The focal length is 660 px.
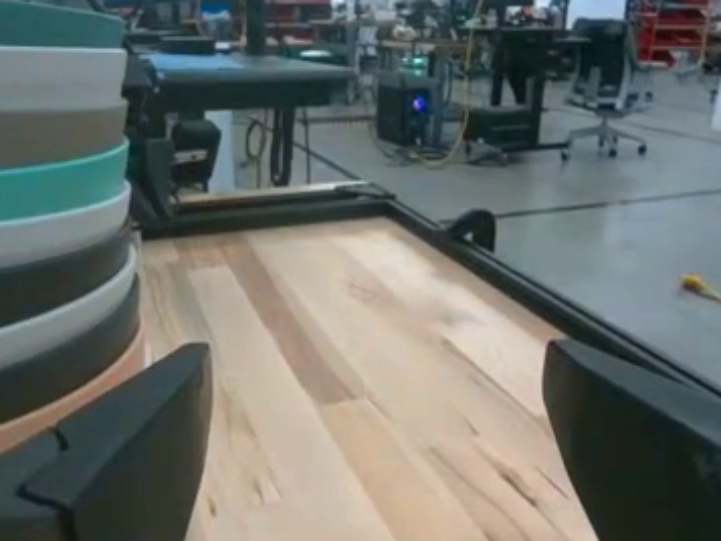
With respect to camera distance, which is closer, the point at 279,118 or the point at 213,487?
the point at 213,487

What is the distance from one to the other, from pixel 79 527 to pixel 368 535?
11.59 inches

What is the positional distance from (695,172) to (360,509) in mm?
5070

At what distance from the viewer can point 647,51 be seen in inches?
232.15

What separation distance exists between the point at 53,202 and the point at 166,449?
16.1 cm

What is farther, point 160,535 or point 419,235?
point 419,235

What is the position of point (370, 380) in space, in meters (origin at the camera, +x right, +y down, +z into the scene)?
(0.006, 0.078, 0.469)

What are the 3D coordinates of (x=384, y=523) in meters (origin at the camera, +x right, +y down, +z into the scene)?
(0.012, 0.129, 0.339)

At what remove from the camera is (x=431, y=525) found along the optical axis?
0.340m

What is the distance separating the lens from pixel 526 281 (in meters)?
0.618

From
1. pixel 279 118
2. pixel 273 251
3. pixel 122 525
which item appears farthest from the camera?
pixel 279 118

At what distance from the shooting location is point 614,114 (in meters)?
5.545

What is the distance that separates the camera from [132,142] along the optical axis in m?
0.544

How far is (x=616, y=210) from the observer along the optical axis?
157.15 inches

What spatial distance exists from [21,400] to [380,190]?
2.238ft

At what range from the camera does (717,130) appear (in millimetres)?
5658

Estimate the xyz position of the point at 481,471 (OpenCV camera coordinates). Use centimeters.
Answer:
(6.8, 11.5, 38.3)

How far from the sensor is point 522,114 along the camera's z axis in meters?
5.147

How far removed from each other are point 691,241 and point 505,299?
332.6 cm

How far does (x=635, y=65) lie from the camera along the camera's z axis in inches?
214.53

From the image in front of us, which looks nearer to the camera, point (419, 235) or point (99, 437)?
point (99, 437)

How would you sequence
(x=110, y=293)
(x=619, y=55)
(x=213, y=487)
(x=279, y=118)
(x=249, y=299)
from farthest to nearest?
(x=619, y=55) → (x=279, y=118) → (x=249, y=299) → (x=213, y=487) → (x=110, y=293)

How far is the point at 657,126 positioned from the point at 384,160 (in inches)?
105.83
